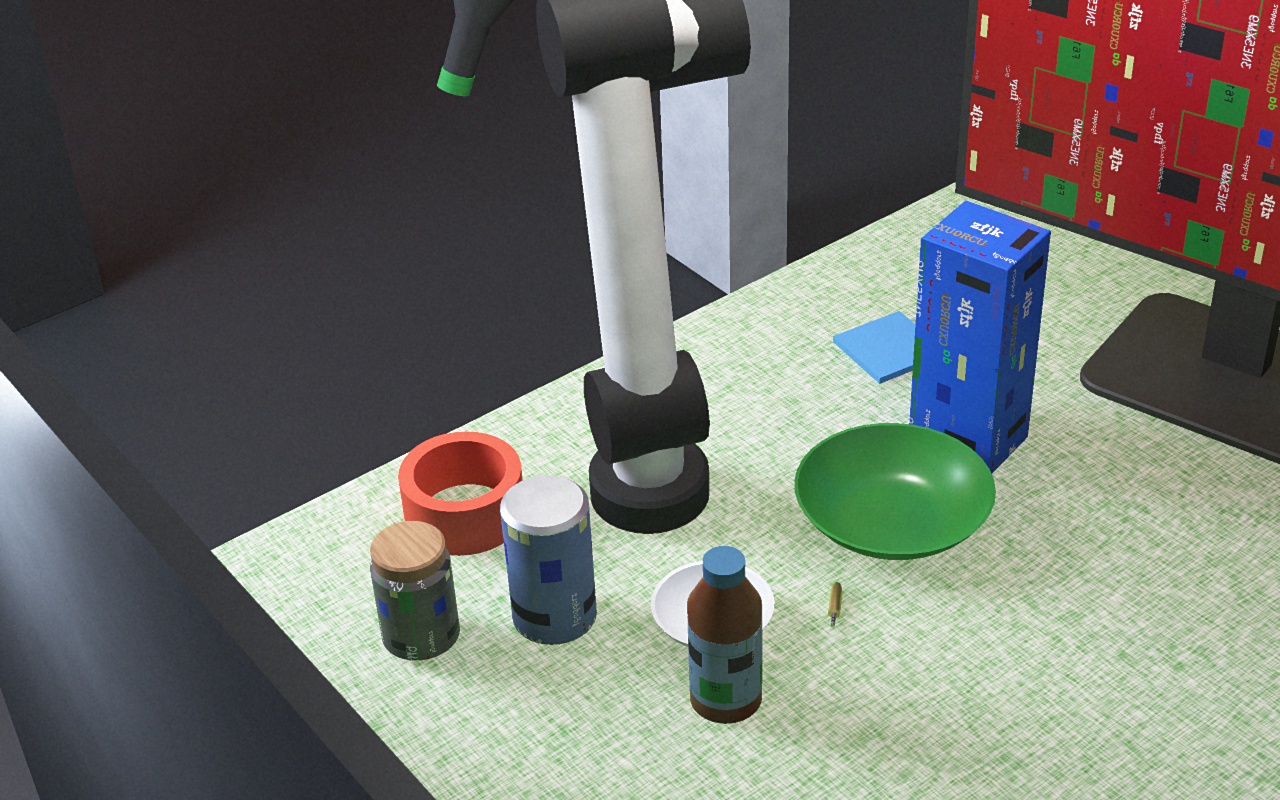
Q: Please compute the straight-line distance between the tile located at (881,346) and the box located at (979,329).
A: 23 centimeters
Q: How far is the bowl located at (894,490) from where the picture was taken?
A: 160 centimeters
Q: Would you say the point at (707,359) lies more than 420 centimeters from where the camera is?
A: no
